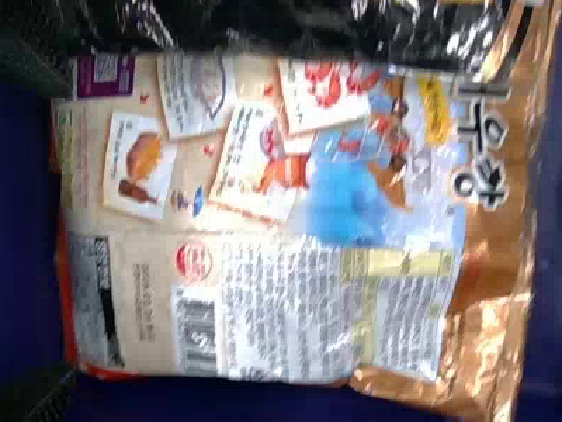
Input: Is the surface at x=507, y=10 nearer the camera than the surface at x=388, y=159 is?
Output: Yes.
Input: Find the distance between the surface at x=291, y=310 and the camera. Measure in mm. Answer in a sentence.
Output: The surface at x=291, y=310 appears at a camera distance of 209 mm.
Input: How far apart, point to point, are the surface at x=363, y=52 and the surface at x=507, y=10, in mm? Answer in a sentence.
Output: The vector from the surface at x=363, y=52 to the surface at x=507, y=10 has a length of 45 mm.
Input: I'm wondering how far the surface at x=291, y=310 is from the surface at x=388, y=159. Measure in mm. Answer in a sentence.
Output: In the real scene, the surface at x=388, y=159 and the surface at x=291, y=310 are separated by 66 mm, point to point.
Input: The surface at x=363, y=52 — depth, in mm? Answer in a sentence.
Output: Relative to the camera, the surface at x=363, y=52 sits at a depth of 180 mm.
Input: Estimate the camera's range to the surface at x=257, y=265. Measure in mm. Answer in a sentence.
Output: In camera coordinates, the surface at x=257, y=265 has a depth of 210 mm.
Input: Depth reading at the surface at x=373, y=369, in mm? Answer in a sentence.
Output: The surface at x=373, y=369 lies at roughly 217 mm from the camera.
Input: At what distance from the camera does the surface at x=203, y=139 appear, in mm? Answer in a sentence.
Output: The range from the camera to the surface at x=203, y=139 is 216 mm.
